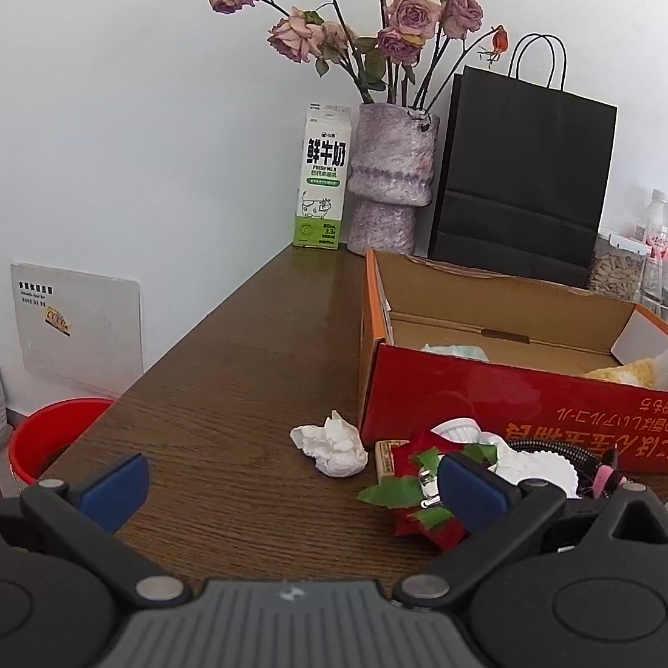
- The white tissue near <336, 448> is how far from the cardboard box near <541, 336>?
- 33.0 cm
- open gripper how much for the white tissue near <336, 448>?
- 3.0 cm
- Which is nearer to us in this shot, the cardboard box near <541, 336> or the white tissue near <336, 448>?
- the white tissue
